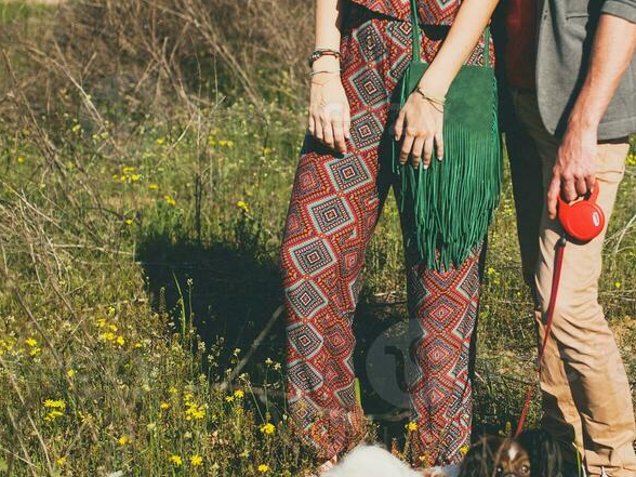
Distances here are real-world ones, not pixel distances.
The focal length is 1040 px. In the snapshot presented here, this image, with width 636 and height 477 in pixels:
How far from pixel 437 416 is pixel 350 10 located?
1202 millimetres

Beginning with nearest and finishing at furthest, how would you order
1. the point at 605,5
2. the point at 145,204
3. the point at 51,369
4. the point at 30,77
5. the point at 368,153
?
1. the point at 605,5
2. the point at 368,153
3. the point at 51,369
4. the point at 145,204
5. the point at 30,77

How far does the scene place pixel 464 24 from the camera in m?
2.63

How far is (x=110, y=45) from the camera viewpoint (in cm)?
795

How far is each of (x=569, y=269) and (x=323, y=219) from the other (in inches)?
27.7

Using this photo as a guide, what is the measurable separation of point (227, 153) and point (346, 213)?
323cm

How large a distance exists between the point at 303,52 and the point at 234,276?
3.23 metres

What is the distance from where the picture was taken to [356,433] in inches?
125

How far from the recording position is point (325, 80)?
2.90m

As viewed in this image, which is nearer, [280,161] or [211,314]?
[211,314]

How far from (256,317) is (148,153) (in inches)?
76.8

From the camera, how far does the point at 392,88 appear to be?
2845 millimetres

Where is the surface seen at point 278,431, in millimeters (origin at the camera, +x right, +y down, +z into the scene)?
(-112, 590, 3341)

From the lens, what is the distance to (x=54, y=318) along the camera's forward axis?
13.9ft

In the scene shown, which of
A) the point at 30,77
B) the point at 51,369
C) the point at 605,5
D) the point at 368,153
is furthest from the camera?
the point at 30,77

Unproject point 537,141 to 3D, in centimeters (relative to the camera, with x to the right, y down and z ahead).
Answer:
(60, -27, 281)

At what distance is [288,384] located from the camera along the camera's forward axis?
10.4ft

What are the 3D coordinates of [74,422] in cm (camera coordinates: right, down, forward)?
(-76, 58, 355)

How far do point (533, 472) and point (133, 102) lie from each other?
4.49 m

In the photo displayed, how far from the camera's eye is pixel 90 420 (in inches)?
134

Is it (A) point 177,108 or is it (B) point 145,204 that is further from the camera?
(A) point 177,108

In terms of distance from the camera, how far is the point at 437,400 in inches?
120

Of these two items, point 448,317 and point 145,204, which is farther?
point 145,204
